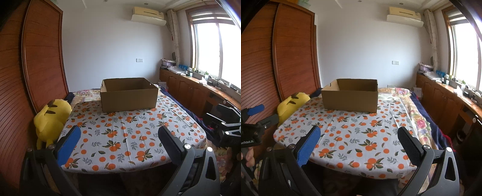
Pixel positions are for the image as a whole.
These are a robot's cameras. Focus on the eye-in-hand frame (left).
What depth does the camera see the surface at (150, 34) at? 181 cm
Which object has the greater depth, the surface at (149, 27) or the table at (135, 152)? the surface at (149, 27)
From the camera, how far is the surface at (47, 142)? 41 cm
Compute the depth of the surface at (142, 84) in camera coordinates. 68 cm
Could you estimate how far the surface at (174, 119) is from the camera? 42 cm
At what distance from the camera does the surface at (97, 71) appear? 211 cm
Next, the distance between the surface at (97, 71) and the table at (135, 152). 211 cm
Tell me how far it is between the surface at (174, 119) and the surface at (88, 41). 222 cm
